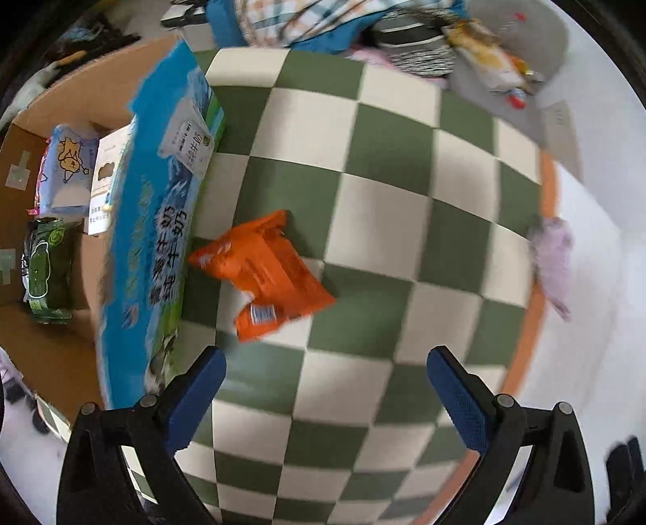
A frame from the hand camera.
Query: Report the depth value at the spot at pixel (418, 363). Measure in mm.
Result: 212
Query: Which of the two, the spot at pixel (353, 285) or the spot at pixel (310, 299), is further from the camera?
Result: spot at pixel (353, 285)
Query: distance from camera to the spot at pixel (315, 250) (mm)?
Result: 199
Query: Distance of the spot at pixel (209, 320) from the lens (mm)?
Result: 193
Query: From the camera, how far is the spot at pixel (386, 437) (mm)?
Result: 215
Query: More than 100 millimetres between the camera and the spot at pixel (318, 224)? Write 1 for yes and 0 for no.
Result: 1
